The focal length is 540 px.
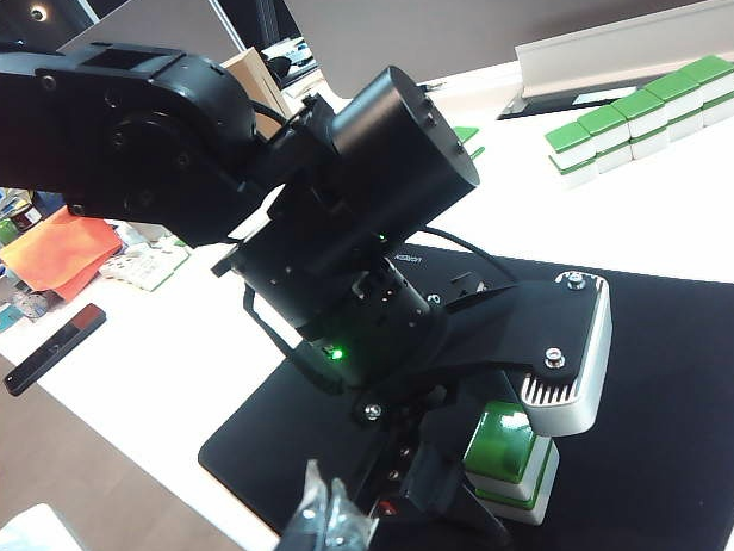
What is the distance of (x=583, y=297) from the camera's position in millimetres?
214

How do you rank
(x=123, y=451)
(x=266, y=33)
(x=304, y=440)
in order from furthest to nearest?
(x=266, y=33), (x=123, y=451), (x=304, y=440)

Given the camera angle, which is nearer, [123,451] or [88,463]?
[123,451]

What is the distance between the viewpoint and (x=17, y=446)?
229.1 cm

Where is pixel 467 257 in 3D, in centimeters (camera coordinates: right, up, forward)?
(9.4, 1.7, 50.2)

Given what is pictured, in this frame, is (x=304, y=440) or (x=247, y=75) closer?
(x=304, y=440)

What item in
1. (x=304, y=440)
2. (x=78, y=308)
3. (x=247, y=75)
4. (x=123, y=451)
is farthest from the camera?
(x=247, y=75)

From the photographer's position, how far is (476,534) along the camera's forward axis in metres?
0.298

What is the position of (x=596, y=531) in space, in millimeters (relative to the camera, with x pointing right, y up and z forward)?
(116, -129, 273)

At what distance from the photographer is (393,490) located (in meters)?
0.225

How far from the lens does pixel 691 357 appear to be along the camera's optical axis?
32.1 cm

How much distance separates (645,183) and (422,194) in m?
0.351

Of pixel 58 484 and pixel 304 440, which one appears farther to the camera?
pixel 58 484

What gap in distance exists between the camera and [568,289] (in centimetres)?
22.1

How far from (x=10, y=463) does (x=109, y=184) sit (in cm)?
253.8

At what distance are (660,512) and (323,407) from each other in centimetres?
24.7

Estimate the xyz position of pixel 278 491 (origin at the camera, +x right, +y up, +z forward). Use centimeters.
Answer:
(-6.3, -15.4, 38.9)

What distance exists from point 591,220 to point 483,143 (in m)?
0.244

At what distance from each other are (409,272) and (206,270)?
0.360 metres

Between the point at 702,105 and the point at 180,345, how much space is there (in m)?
0.587

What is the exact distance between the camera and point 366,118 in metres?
0.200

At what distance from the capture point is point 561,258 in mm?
446

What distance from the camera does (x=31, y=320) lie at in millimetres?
950
